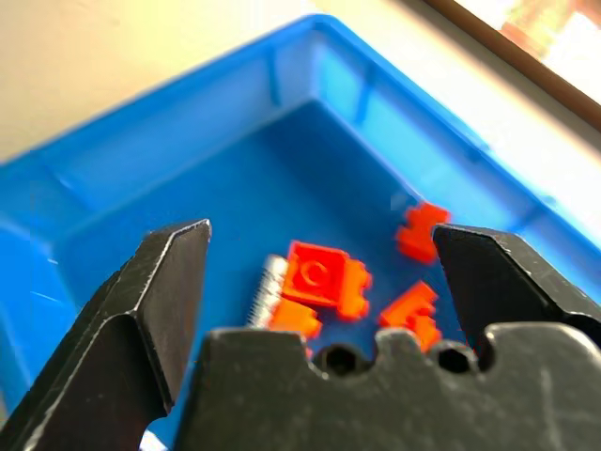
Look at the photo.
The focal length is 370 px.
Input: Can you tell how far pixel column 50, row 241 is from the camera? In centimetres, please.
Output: I'd say 22 centimetres.
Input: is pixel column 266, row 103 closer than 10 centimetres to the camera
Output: No.
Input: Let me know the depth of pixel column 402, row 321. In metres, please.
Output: Maybe 0.18 metres.
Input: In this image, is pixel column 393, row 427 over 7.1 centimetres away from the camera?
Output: No.
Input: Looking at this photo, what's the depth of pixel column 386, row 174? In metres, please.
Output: Depth: 0.24 metres.
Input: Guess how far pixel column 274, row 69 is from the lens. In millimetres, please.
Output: The depth is 234 millimetres.
